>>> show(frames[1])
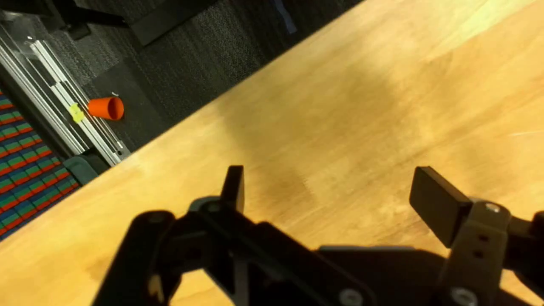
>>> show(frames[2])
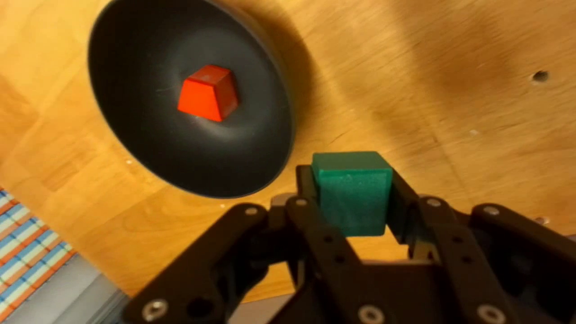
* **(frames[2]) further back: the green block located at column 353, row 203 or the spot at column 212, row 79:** the spot at column 212, row 79
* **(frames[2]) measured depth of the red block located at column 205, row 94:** 25.5 cm
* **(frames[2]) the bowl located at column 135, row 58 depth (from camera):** 27.7 cm
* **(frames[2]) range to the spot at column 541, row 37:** 21.7 cm
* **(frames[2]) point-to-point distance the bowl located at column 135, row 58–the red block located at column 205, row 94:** 7.6 cm
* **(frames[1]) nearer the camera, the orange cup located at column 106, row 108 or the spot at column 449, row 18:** the spot at column 449, row 18
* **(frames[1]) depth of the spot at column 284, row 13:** 105.9 cm
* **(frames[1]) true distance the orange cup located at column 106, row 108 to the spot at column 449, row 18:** 114.3 cm
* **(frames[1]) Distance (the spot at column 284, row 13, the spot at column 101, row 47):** 66.2 cm
